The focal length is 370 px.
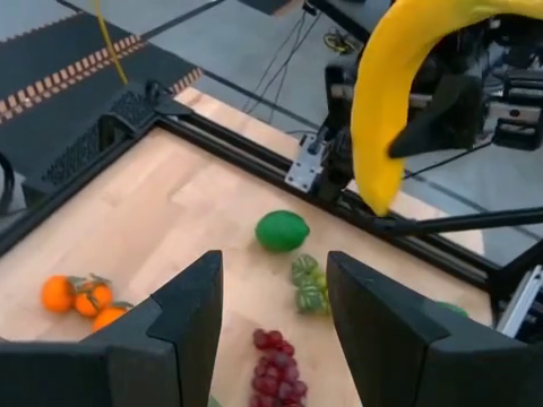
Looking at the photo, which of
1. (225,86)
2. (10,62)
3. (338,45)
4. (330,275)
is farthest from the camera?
(338,45)

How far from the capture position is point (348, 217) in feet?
2.35

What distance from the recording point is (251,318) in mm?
519

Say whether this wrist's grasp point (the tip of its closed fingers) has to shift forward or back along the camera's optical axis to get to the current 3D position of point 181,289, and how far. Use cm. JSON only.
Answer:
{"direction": "back", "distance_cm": 3.3}

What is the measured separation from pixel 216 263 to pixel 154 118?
68.1 cm

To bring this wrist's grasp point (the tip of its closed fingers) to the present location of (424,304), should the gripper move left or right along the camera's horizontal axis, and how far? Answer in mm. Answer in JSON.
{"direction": "right", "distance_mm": 29}

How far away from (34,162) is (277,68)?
205.1cm

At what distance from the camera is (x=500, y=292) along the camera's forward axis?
0.71m

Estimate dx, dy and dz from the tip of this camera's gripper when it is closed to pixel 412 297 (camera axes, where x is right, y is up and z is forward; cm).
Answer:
(2.8, 0.1, -3.3)

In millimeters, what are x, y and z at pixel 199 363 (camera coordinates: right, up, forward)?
(-15, -33, 74)

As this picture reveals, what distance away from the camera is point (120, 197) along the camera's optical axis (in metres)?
0.58

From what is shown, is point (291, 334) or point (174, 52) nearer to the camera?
point (291, 334)

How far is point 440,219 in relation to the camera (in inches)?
26.43

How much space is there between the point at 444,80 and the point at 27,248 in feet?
1.70

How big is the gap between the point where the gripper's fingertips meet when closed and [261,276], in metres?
0.47

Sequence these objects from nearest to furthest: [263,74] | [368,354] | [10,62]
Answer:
[368,354] → [10,62] → [263,74]

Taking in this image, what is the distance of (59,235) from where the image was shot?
0.50 metres

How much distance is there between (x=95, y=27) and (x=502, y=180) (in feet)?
10.56

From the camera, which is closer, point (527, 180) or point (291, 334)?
point (291, 334)

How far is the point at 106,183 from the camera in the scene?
0.59 meters

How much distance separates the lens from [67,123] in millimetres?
1812

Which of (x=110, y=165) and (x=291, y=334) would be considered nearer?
(x=291, y=334)

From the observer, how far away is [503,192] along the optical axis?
9.125 feet

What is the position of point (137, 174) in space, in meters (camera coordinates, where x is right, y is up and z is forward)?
(-0.235, 0.051, 0.625)

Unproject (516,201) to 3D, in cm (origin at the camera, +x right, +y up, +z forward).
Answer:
(174.0, 1.2, 275.0)

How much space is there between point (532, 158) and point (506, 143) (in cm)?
370.7

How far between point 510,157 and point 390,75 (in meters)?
3.56
